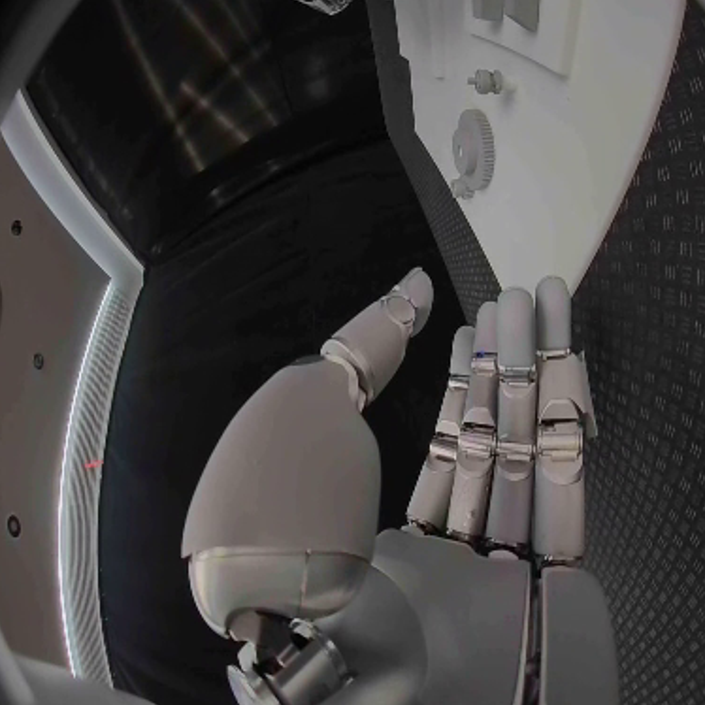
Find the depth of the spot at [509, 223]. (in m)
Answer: roughly 0.184 m
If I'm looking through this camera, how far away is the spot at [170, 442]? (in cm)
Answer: roughly 91.3 cm
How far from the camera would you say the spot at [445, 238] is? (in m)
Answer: roughly 0.391 m
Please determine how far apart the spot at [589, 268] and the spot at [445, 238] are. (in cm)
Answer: roughly 30.3 cm
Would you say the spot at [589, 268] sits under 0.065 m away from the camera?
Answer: no
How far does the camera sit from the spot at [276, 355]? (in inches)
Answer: roughly 35.9 in
